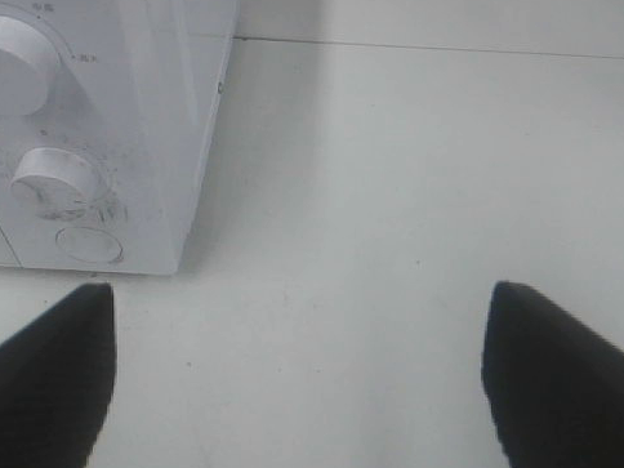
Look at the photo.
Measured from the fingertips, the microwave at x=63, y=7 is 0.178 meters away.
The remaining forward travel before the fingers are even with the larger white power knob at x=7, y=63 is 0.143 meters.
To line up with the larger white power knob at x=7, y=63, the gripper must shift left.
